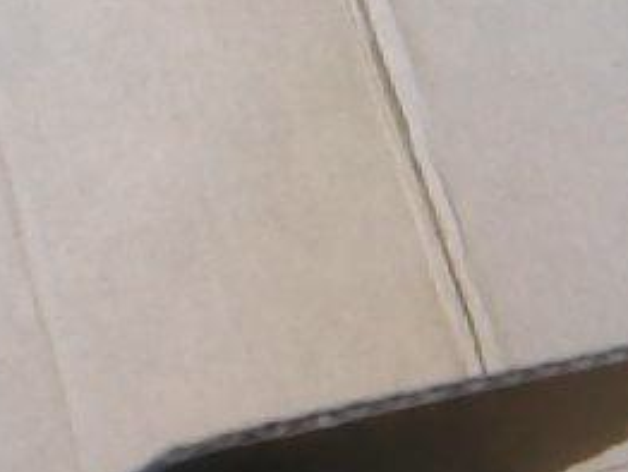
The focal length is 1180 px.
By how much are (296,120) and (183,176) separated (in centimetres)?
2.6

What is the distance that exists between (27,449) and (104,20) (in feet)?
0.262

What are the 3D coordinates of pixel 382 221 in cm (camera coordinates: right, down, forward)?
(1.2, -0.3, 21.6)

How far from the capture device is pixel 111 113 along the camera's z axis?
203 mm

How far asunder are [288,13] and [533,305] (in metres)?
0.072

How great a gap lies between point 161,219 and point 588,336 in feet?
0.254

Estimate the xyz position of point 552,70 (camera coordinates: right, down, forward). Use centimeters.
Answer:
(4.5, -3.1, 22.6)

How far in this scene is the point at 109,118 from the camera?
0.203 m

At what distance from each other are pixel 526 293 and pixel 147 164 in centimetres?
7.1

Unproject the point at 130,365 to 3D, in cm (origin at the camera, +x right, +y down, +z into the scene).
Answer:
(-2.9, 2.0, 18.4)

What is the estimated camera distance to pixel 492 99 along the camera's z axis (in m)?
0.227

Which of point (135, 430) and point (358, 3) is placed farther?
point (358, 3)

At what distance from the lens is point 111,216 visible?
0.195 metres

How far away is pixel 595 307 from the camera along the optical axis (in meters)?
0.211

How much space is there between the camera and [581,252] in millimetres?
214

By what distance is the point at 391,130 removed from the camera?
22.6 centimetres

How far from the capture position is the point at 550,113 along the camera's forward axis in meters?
0.223

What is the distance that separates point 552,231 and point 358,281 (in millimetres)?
37

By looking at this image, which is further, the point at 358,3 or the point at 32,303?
the point at 358,3

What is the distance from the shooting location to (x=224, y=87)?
215 millimetres
